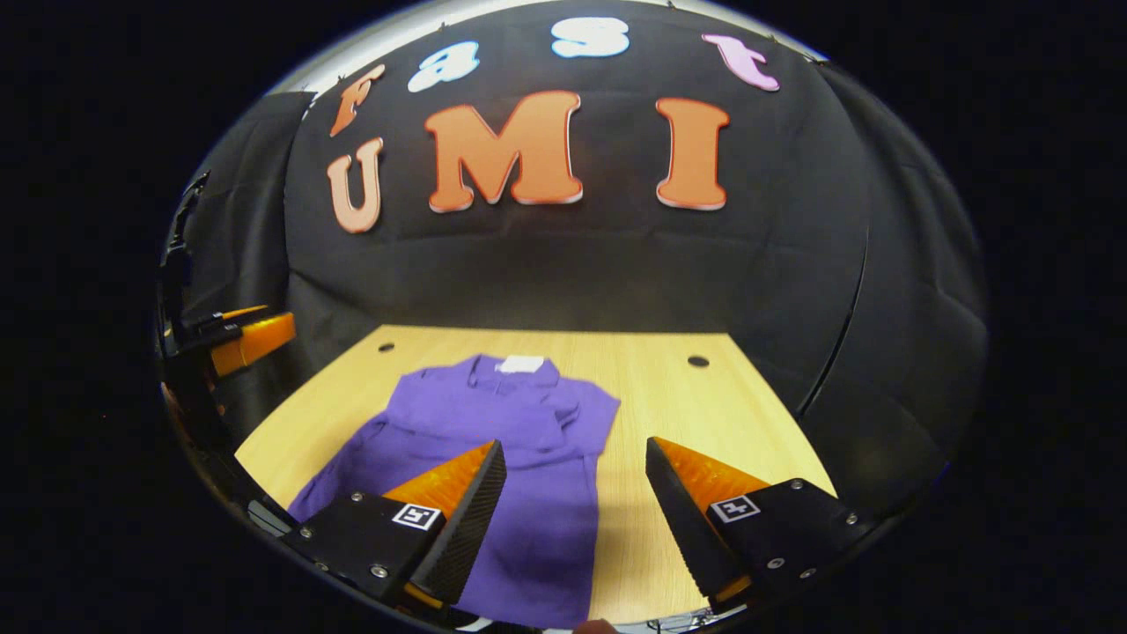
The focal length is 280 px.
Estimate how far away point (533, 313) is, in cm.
74.1
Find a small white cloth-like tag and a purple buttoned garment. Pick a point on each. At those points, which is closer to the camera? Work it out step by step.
Small white cloth-like tag: pixel (518, 364), depth ≈ 61.5 cm
Purple buttoned garment: pixel (467, 403), depth ≈ 46.0 cm
Compare the depths: 46.0 < 61.5
Closer: purple buttoned garment
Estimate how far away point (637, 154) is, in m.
0.453
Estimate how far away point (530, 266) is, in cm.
64.8
